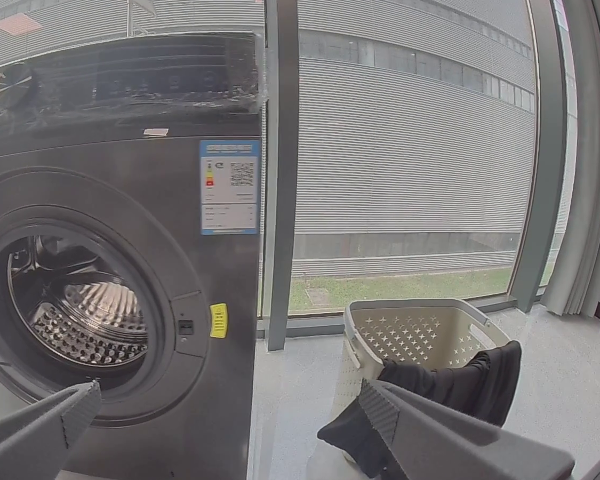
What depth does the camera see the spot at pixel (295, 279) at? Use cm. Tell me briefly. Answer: 112.6 cm.
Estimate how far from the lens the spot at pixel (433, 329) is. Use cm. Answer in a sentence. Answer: The spot at pixel (433, 329) sits about 78.8 cm away.
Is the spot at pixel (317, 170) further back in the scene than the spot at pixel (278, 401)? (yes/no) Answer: yes
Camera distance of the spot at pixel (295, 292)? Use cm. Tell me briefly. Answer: 114.1 cm, roughly.
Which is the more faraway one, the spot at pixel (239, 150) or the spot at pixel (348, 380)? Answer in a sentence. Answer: It's the spot at pixel (348, 380).
